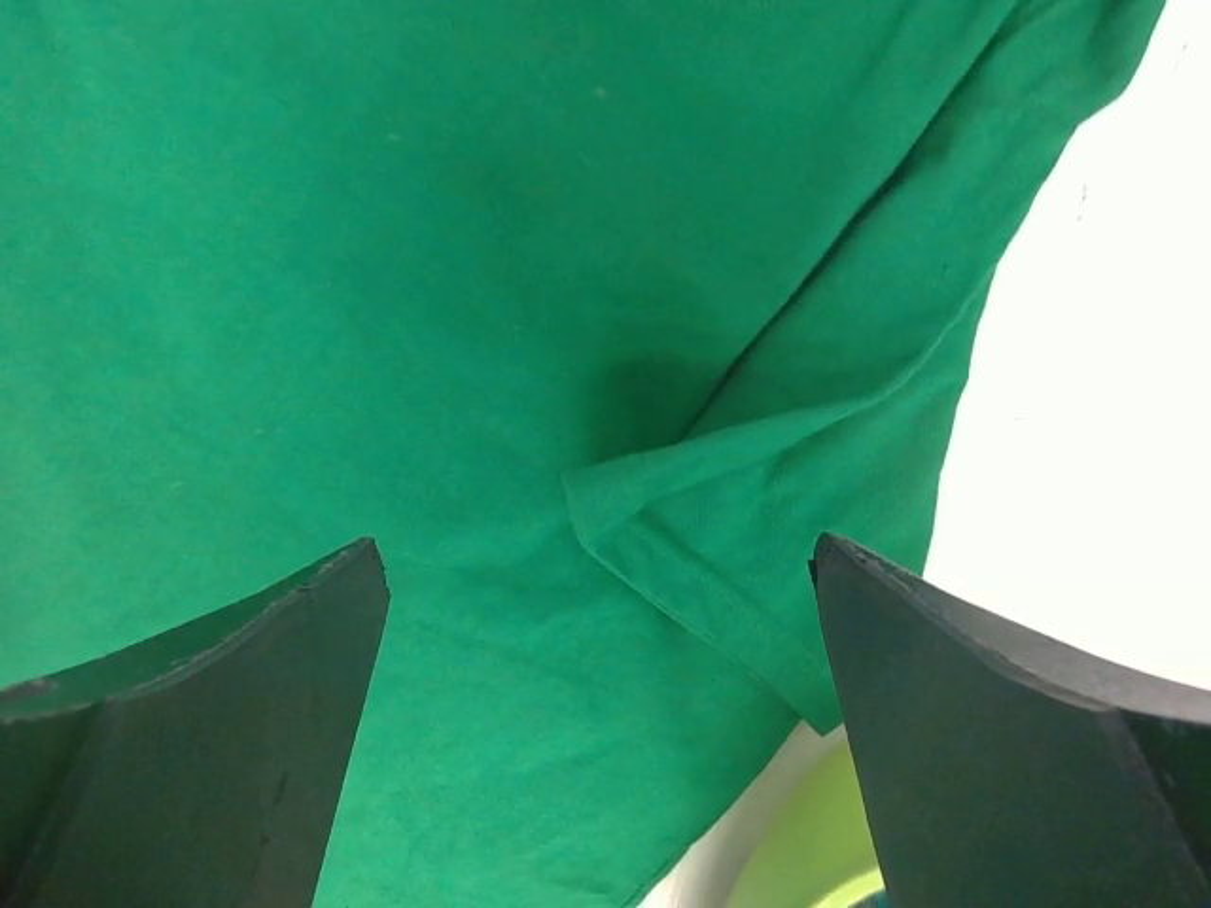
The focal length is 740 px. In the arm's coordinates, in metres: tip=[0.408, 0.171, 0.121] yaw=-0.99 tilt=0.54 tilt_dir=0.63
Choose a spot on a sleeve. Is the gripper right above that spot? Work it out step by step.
Sleeve: at (835, 473)
Going straight down, the gripper lands at: (614, 412)
Offset right in the picture ~ 0.074 m
Offset up in the picture ~ -0.021 m
Picture right, in the arm's axes = (cos(yaw), sin(yaw)) = (cos(-0.99), sin(-0.99)) = (0.549, -0.836)
Picture up, in the arm's axes = (-sin(yaw), cos(yaw)) = (0.836, 0.549)
Move = offset right * picture right + offset up * picture up = 0.074 * (0.549, -0.836) + (-0.021) * (0.836, 0.549) = (0.023, -0.073) m
New position = tip + move = (0.408, 0.171) + (0.023, -0.073) = (0.431, 0.098) m
Length of the move = sqrt(0.023**2 + (-0.073)**2) = 0.077 m
Lined up (within 0.02 m)? 0.077 >= 0.02, so no
